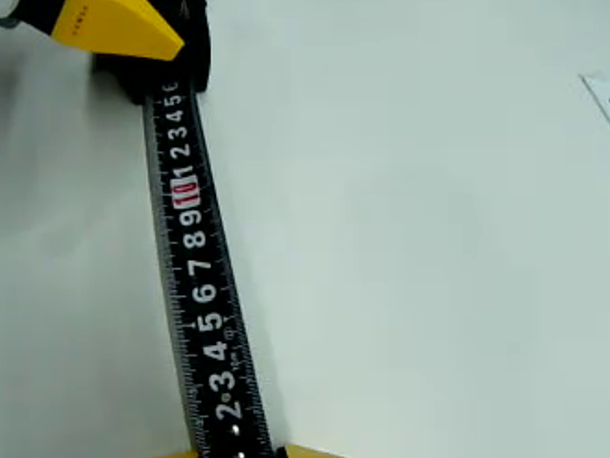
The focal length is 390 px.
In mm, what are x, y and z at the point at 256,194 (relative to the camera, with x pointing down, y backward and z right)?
(-14, -156, -19)

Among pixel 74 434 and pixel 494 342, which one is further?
pixel 494 342

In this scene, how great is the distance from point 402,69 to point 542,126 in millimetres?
96

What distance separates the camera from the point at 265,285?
0.464 ft

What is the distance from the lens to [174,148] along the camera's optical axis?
0.139 meters

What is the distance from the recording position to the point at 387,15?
224 mm

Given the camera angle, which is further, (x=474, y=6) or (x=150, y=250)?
(x=474, y=6)

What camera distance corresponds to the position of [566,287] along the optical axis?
161mm

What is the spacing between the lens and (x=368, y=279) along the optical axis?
148 millimetres

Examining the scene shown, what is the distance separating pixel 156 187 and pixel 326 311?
7.6 cm

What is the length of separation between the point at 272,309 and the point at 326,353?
0.082 ft

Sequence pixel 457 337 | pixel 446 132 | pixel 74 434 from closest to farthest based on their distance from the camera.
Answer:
pixel 74 434 < pixel 457 337 < pixel 446 132

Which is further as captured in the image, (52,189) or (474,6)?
(474,6)

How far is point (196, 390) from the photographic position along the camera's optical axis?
4.15 inches

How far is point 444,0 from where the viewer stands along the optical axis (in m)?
0.248

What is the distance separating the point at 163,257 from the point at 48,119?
0.370ft

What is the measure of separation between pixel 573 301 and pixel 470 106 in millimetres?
116

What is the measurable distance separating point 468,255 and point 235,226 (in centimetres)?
9.9

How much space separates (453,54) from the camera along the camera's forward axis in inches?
8.54

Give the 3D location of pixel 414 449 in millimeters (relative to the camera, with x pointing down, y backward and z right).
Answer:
(79, -124, 43)

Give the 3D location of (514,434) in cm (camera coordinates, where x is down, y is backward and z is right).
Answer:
(8.1, -13.0, 9.1)

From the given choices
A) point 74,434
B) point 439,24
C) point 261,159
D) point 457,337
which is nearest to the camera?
point 74,434

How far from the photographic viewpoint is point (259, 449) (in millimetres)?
102
